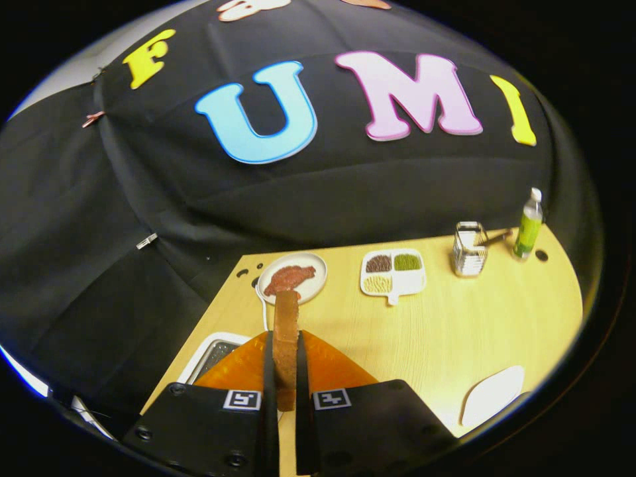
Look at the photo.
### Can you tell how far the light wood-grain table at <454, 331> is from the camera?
about 0.330m

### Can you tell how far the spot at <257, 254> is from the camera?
about 0.814m

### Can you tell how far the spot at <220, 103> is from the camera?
about 0.468m

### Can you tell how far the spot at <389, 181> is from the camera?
about 0.563m

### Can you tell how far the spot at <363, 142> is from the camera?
about 0.510m

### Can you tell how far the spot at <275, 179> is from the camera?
about 0.614m

